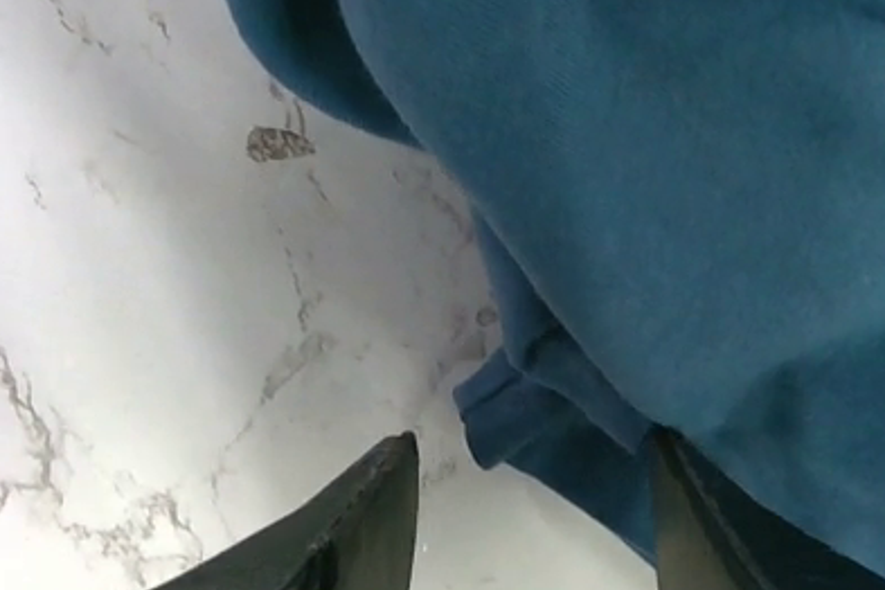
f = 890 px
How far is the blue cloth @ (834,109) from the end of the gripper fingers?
7.5 centimeters

